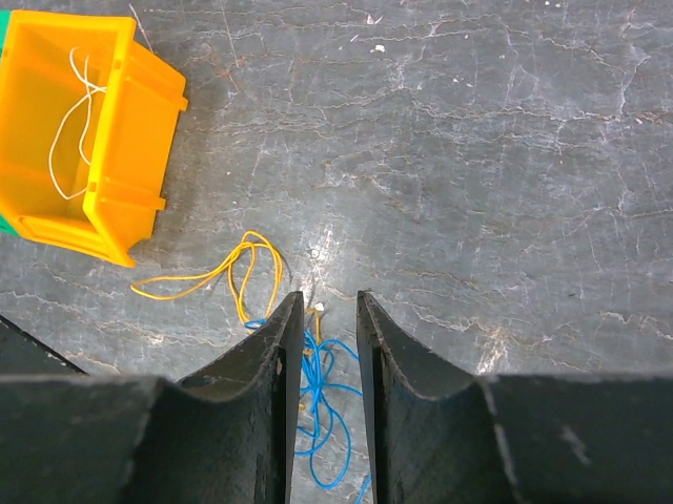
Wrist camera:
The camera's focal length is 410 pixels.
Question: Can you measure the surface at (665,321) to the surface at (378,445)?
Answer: approx 24 cm

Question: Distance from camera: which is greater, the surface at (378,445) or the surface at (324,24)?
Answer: That's the surface at (324,24).

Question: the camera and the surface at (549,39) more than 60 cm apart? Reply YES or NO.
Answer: NO

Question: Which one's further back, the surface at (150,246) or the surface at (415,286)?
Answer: Farther: the surface at (150,246)

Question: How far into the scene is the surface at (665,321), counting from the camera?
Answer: 25 cm or so.

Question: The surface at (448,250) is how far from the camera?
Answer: The surface at (448,250) sits about 29 cm away.

